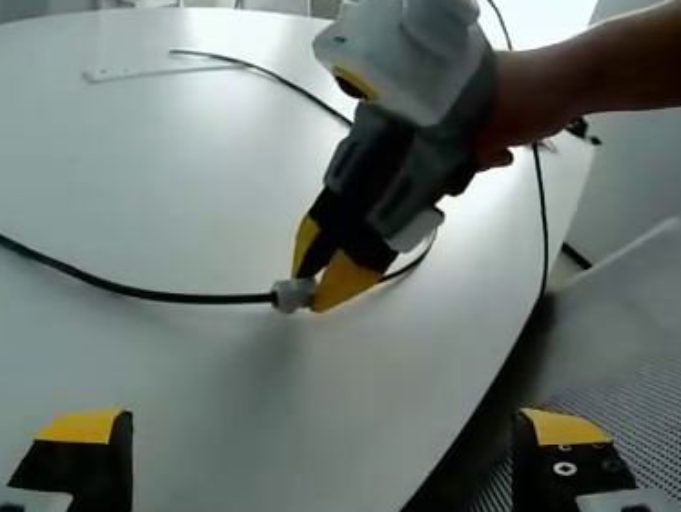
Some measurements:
Need the farther of pixel (359,341) and pixel (565,2) from the camera.
pixel (565,2)

How far away does pixel (607,148) sit from the point where this was shot, in m? Leave out the unit.
1.797

Find out if pixel (304,319) is farther than 0.2 m from the camera
yes

